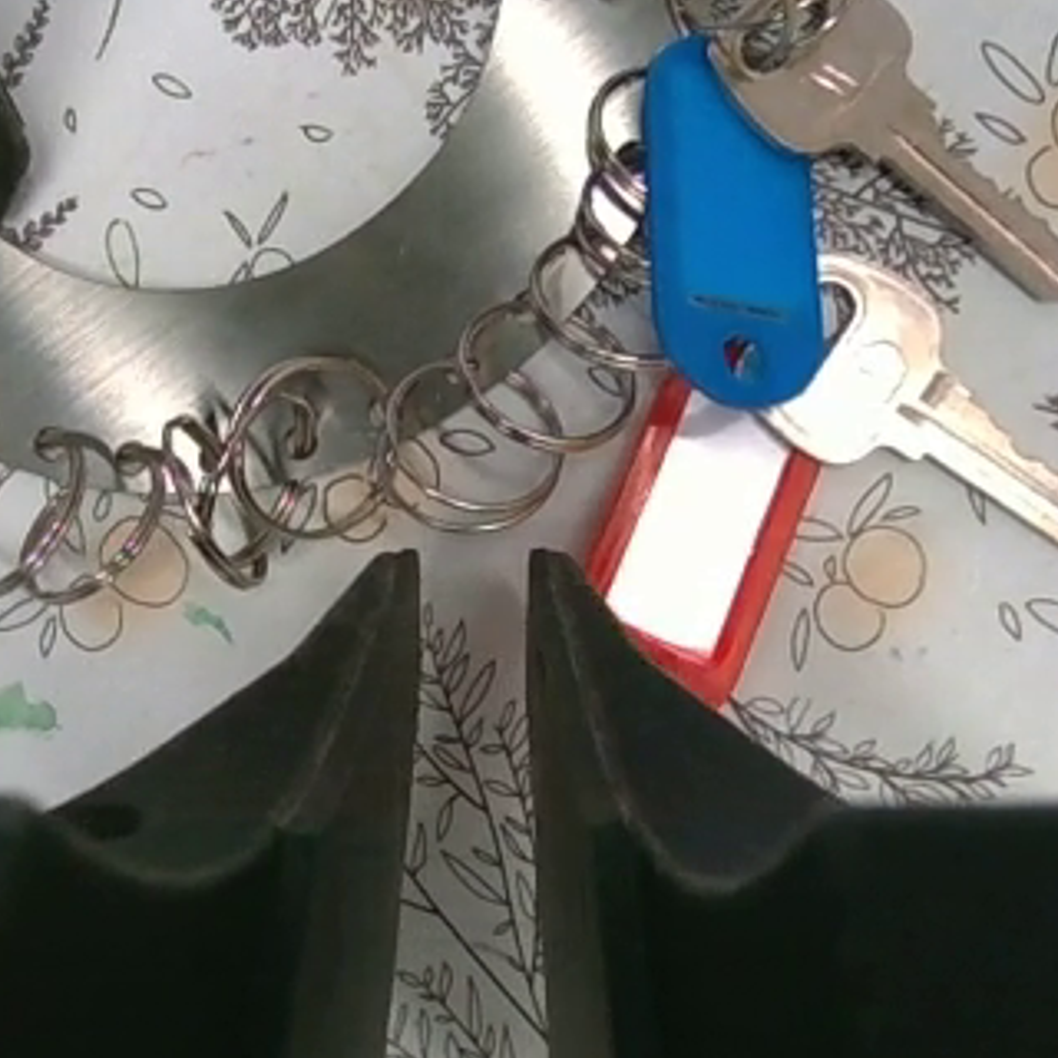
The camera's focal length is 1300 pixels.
- breadth of the blue-headed key located at (732, 226) (mm): 19
- the red tag distance to camera (mm): 161
- the blue-headed key located at (732, 226) major axis length (mm): 39
- point-to-point distance the red tag located at (702, 517)–the blue-headed key located at (732, 226) (mm): 36
